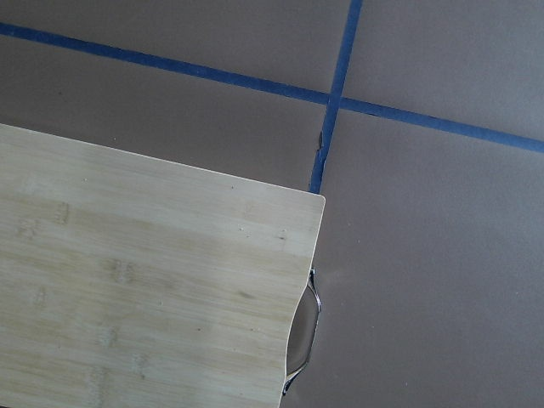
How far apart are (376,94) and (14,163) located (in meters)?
0.33

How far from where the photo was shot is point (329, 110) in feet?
1.17

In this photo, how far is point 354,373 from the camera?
363 millimetres

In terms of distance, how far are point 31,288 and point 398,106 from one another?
36.4 centimetres

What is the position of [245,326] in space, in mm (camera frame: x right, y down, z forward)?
(-25, 110, 348)

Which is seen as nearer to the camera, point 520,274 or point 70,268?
point 70,268

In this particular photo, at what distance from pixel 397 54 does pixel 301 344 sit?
279 mm

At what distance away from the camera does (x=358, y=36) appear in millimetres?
356

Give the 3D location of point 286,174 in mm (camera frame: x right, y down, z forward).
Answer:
(13, -26, 357)

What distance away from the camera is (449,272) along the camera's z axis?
364mm

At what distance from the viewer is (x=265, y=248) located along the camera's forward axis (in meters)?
0.35

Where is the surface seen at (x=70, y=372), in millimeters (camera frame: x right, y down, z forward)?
(-180, 151, 347)

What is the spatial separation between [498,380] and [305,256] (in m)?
0.22

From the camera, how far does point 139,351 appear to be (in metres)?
0.35

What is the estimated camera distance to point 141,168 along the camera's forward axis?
34.4cm

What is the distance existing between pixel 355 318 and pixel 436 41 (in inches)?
10.39

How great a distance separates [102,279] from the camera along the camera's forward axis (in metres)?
0.34

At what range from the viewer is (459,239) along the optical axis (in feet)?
1.19

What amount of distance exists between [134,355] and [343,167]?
251mm

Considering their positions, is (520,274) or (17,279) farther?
(520,274)
